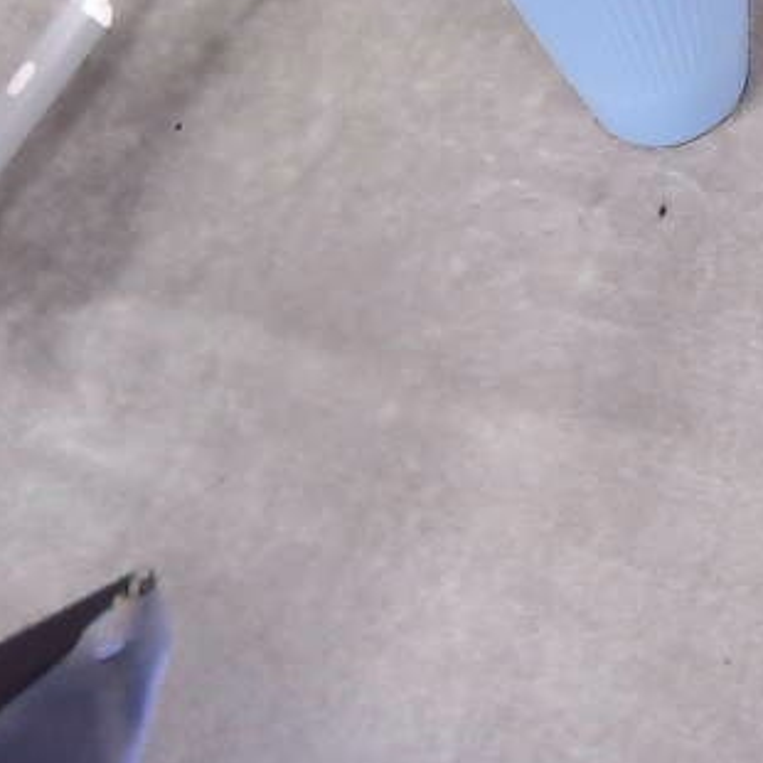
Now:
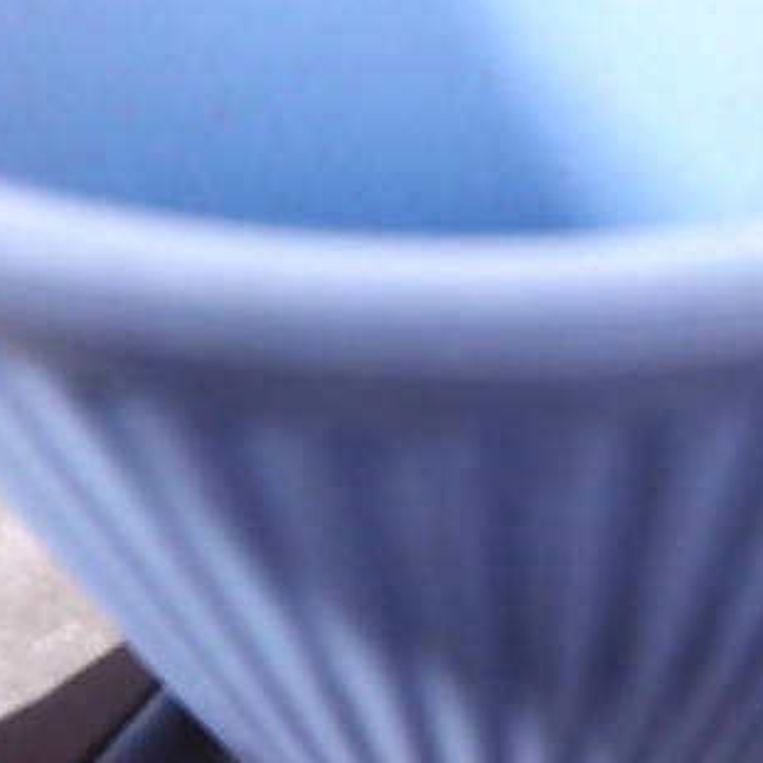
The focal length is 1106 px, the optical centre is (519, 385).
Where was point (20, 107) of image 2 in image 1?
out of view
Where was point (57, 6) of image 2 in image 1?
out of view
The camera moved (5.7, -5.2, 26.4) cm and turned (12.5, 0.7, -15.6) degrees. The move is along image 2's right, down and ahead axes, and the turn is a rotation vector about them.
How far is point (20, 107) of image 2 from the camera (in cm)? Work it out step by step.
In image 1: out of view, so can't triangulate
Depth ≈ 8.9 cm
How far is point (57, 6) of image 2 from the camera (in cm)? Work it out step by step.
In image 1: out of view, so can't triangulate
Depth ≈ 9.0 cm
